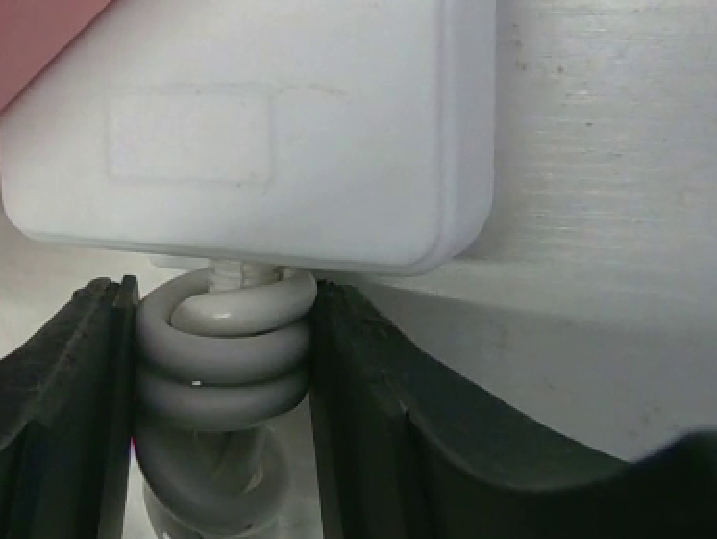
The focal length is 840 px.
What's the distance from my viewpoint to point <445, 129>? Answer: Its depth is about 0.110 m.
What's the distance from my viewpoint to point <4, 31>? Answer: Its depth is about 0.102 m.
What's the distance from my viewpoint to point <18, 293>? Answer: Its depth is about 0.181 m.
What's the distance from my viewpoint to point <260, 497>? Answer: Its depth is about 0.142 m.
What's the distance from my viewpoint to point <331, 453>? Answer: Its depth is about 0.123 m.
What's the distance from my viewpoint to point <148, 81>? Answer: Its depth is about 0.119 m.
